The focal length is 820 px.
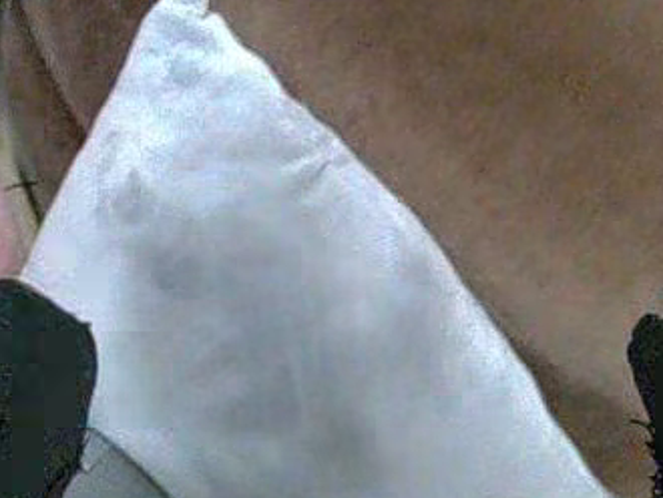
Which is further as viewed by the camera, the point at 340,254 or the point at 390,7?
the point at 390,7

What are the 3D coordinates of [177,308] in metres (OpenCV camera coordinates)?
(-0.054, 0.021, 0.281)

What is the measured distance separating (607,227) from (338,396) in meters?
0.140

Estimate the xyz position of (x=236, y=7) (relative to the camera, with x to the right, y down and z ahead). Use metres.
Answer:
(-0.039, -0.098, 0.331)

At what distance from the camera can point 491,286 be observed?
31.9 cm

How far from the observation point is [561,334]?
328 millimetres

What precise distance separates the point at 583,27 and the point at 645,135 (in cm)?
5.8

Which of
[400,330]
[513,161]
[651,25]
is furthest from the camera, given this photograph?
[651,25]

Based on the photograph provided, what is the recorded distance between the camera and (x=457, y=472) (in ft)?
0.878

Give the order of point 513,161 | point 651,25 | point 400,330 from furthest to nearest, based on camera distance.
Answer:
point 651,25 → point 513,161 → point 400,330

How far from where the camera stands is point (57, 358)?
89 mm

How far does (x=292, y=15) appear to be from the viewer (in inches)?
12.98

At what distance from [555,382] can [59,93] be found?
355 mm

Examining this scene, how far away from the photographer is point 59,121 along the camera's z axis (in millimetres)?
534

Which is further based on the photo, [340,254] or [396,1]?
[396,1]

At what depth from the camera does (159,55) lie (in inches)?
12.04

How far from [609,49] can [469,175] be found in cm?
10.8

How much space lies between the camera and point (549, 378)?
0.339m

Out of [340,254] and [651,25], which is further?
[651,25]

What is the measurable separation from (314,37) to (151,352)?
141mm

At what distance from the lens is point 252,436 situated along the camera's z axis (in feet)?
0.904

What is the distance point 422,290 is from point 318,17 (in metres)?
0.128

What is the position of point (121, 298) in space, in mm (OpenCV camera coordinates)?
(-76, 18, 289)
